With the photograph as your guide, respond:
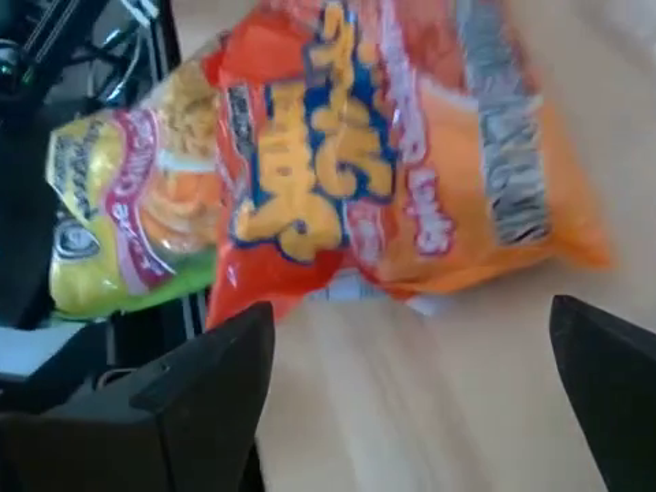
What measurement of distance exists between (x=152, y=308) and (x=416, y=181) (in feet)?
0.48

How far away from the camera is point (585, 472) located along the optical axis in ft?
0.35

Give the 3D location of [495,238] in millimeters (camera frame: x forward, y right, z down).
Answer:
(111, 43, -2)

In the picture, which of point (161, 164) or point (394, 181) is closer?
point (394, 181)

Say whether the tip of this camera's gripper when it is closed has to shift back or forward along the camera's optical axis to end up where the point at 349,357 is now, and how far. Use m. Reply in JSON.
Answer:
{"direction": "forward", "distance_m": 0.056}

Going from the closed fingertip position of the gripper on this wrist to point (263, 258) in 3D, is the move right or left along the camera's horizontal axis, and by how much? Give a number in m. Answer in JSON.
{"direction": "left", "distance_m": 0.038}

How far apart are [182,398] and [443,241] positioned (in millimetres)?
76

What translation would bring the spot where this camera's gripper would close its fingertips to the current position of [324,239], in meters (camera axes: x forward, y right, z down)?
(0.012, -0.021, -0.020)

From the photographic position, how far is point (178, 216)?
175mm

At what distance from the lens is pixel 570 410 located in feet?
0.37

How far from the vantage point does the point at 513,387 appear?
12.3 centimetres

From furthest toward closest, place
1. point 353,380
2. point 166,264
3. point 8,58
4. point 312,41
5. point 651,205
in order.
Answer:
point 8,58
point 166,264
point 353,380
point 312,41
point 651,205

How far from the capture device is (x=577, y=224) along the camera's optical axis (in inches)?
4.12

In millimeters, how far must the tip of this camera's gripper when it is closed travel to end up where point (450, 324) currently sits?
38

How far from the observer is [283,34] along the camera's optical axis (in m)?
0.14

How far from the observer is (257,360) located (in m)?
0.09

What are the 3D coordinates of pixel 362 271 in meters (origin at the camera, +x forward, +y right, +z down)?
(0.124, 0.010, 0.007)

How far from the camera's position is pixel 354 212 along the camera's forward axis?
11.9cm

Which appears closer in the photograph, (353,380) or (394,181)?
(394,181)

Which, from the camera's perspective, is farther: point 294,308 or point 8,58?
point 8,58

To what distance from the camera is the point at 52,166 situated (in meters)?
0.20

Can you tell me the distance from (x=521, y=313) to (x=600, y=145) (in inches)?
2.11

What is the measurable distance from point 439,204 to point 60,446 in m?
0.10

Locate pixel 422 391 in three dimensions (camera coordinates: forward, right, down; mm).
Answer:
(141, 31, 47)

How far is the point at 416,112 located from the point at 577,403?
8.0cm

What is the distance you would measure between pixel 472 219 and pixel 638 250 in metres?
0.04

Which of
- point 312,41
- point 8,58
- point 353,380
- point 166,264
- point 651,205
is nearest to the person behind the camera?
point 651,205
